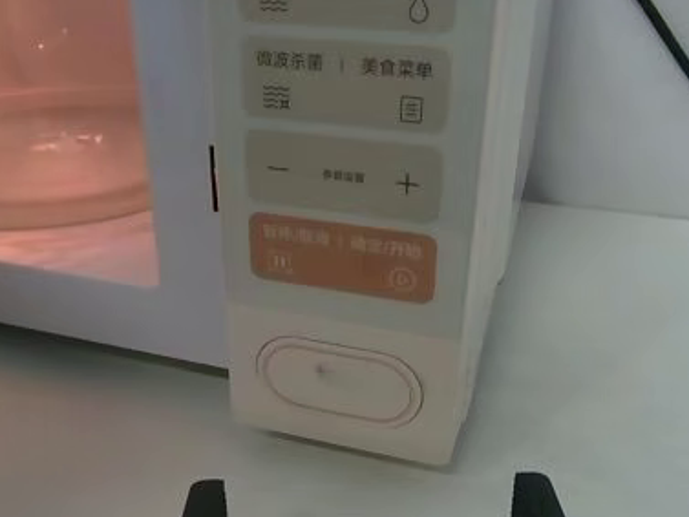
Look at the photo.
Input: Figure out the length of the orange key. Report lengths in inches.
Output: Maybe 2.3 inches.
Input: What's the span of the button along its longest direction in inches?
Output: My estimate is 2.3 inches.
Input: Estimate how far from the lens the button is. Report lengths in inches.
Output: That's 9.5 inches.
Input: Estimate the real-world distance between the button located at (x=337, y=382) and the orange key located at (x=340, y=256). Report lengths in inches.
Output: My estimate is 1.9 inches.
